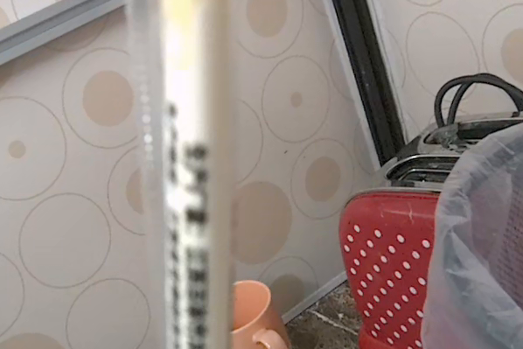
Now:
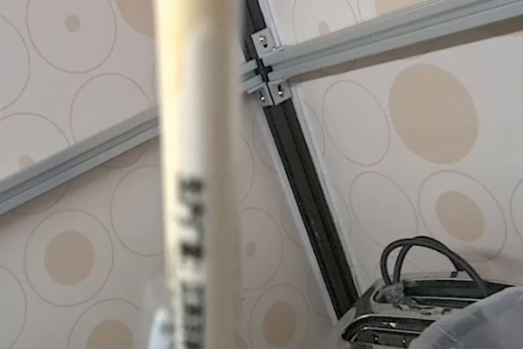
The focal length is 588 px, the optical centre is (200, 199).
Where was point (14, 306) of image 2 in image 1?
[53, 144]
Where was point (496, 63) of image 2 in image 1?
out of view
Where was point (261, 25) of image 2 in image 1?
out of view
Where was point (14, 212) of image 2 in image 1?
[50, 47]
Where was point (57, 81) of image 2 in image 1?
out of view
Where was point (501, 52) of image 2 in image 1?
out of view
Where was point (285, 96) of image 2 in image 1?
out of view
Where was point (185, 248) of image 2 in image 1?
moved
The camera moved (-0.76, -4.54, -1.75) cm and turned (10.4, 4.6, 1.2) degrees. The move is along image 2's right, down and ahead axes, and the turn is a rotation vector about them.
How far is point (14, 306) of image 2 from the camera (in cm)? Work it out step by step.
In image 1: (53, 144)
Lens distortion: small, but non-square pixels can throw off triangulation
Depth ≈ 64.7 cm
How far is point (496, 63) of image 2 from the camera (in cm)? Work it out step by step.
In image 1: out of view, so can't triangulate
Depth ≈ 53.0 cm
